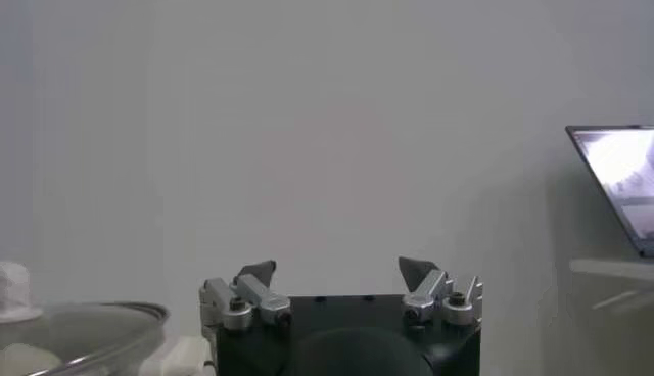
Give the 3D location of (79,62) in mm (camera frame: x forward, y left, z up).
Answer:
(608, 456, 234)

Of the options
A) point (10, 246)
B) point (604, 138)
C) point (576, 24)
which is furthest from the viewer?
point (576, 24)

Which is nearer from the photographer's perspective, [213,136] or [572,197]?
[213,136]

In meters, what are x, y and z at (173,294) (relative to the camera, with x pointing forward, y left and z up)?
(0.587, 0.275, -0.179)

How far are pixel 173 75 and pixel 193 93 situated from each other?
5.1 centimetres

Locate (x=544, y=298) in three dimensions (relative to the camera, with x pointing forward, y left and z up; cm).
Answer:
(66.9, -42.5, -21.3)

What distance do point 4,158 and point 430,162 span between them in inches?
30.20

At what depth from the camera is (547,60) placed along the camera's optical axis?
732mm

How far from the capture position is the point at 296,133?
645mm

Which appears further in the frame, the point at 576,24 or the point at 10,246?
the point at 576,24

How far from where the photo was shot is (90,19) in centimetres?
61.7

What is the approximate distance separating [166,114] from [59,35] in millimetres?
237

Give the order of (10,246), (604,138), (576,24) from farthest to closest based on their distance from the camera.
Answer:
(576,24)
(604,138)
(10,246)

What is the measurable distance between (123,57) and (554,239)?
911 millimetres

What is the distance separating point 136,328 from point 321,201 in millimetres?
393

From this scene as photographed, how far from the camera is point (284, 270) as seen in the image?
0.615m

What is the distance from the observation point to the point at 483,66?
71.1 cm

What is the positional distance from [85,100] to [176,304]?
400mm

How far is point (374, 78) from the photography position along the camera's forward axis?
676 mm

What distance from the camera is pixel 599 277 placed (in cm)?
55.4

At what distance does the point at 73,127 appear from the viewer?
1.958ft

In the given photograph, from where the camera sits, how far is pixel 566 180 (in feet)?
2.326
